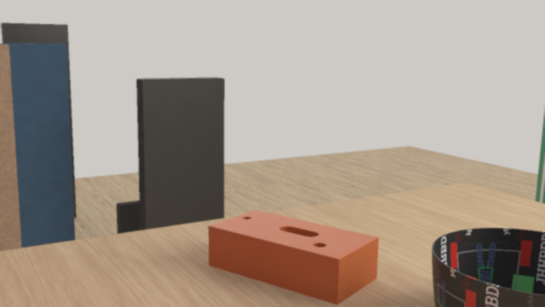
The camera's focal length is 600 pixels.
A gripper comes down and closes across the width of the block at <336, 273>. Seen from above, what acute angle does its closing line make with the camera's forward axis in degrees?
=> 36°
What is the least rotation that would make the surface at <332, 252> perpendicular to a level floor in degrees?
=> 89°
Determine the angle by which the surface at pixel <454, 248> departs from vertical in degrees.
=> 5°
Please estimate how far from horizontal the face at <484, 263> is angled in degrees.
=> 83°
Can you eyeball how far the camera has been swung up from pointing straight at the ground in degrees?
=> 80°
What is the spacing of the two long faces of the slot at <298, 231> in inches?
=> 0.9 inches
